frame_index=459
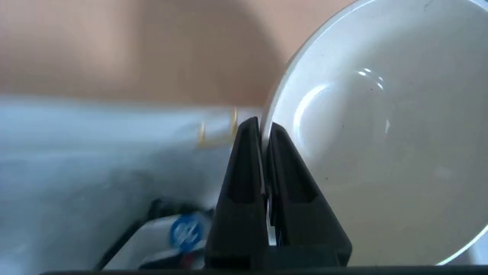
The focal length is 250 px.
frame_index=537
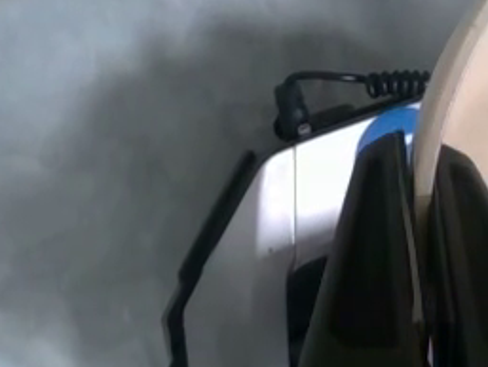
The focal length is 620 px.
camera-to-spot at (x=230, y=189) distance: 50.4 centimeters
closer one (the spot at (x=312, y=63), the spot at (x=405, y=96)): the spot at (x=405, y=96)
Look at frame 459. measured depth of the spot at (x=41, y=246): 67.6 centimeters
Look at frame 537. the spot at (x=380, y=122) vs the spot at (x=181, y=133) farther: the spot at (x=181, y=133)
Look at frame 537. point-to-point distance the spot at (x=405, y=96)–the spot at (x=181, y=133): 27.2 centimeters
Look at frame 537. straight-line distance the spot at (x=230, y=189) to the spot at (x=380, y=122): 13.1 centimeters
